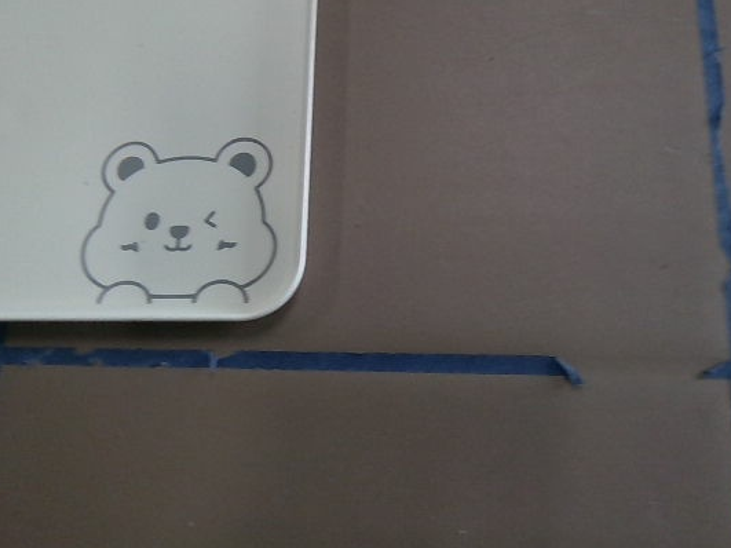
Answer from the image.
In this image, which is closer: point column 287, row 117 or point column 532, row 526?
[A] point column 287, row 117 [B] point column 532, row 526
[B]

How far into the scene is point column 723, row 125, counting from the camera?
[A] 63.6 cm [B] 35.3 cm
[B]

I need to know: is point column 420, row 238 over 20 cm from the camera?
[A] Yes [B] No
[A]

Check whether the distance from the camera to point column 660, row 32 is below 50 cm.
[A] Yes [B] No
[A]

From the camera, how far is point column 255, row 174?
[A] 36.6 cm [B] 54.6 cm [C] 16.5 cm [D] 24.6 cm
[A]

From point column 190, row 39, how far is point column 723, row 125?
[A] 58.4 cm [B] 17.1 cm [C] 31.6 cm
[C]

